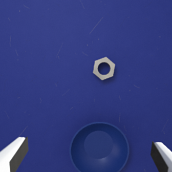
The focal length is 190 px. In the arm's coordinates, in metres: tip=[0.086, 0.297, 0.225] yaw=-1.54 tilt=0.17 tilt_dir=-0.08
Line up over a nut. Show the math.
Nut: at (111, 68)
Spot straight below the gripper: (89, 94)
Gap right in the picture ≈ 0.040 m
Gap up in the picture ≈ 0.054 m
Picture right, in the arm's axes = (cos(yaw), sin(yaw)) = (cos(-1.54), sin(-1.54)) = (0.031, -1.000)
Picture up, in the arm's axes = (-sin(yaw), cos(yaw)) = (1.000, 0.031)
Move = gap right * picture right + gap up * picture up = 0.040 * (0.031, -1.000) + 0.054 * (1.000, 0.031) = (0.055, -0.038) m
New position = tip + move = (0.086, 0.297) + (0.055, -0.038) = (0.141, 0.259) m
Length of the move = sqrt(0.055^2 + (-0.038)^2) = 0.067 m
Lined up before moving (within 0.02 m)? 0.067 >= 0.02, so no
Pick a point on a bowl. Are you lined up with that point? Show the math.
Bowl: at (99, 150)
Spot straight below the gripper: (89, 94)
Gap right in the picture ≈ 0.024 m
Gap up in the picture ≈ -0.116 m
Picture right, in the arm's axes = (cos(yaw), sin(yaw)) = (cos(-1.54), sin(-1.54)) = (0.031, -1.000)
Picture up, in the arm's axes = (-sin(yaw), cos(yaw)) = (1.000, 0.031)
Move = gap right * picture right + gap up * picture up = 0.024 * (0.031, -1.000) + (-0.116) * (1.000, 0.031) = (-0.115, -0.028) m
New position = tip + move = (0.086, 0.297) + (-0.115, -0.028) = (-0.029, 0.269) m
Length of the move = sqrt((-0.115)^2 + (-0.028)^2) = 0.118 m
Lined up (within 0.02 m)? 0.118 >= 0.02, so no
